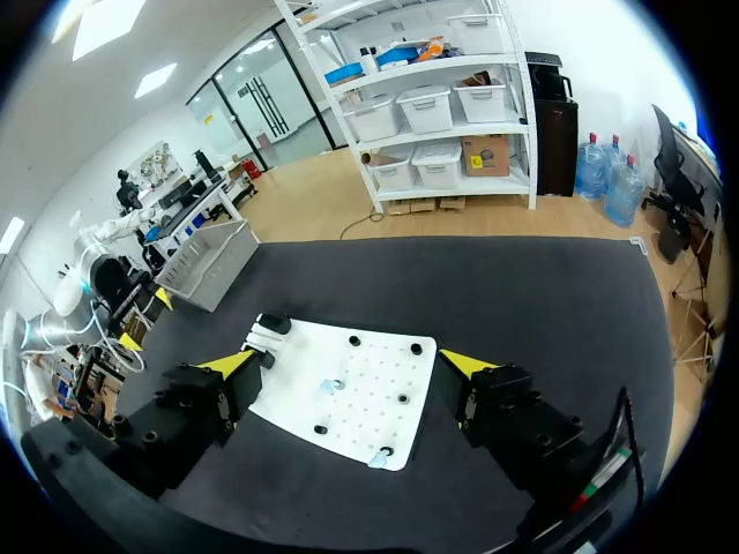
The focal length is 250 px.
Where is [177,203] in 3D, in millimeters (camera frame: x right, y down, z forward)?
(-1628, -600, 1747)

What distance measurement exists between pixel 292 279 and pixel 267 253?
0.494 feet

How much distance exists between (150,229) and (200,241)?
1854mm

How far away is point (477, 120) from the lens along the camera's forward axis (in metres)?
1.077

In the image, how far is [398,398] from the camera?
0.225 metres

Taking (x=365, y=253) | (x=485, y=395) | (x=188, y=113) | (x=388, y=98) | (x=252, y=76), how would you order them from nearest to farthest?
(x=485, y=395)
(x=365, y=253)
(x=388, y=98)
(x=252, y=76)
(x=188, y=113)

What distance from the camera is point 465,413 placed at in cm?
7.0

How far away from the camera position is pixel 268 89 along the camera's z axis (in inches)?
112.37

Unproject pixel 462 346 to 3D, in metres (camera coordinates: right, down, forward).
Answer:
(0.124, 0.090, 0.254)

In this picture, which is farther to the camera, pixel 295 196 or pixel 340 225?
pixel 295 196

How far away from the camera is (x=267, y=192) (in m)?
3.316

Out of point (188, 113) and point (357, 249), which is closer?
point (357, 249)

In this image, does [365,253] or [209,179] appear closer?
[365,253]

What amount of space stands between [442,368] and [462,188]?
62.45 inches

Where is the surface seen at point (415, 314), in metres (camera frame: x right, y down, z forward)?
(0.078, 0.059, 0.308)

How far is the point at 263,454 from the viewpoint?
234 millimetres

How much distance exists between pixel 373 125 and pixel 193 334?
138.5cm

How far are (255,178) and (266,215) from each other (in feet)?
6.512

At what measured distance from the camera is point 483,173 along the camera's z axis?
1398 mm

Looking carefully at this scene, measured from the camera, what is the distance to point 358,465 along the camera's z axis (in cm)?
19.9

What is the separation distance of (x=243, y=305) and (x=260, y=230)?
89.11 inches

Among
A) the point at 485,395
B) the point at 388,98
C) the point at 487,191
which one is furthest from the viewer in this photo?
the point at 487,191

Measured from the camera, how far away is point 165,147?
2.974m
